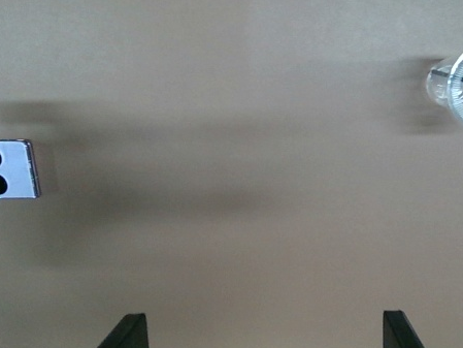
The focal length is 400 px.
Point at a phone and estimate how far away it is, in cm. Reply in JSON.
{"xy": [6, 161], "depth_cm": 56.1}
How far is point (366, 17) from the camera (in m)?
0.52
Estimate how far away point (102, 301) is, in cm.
63.3
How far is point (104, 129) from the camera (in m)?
0.56
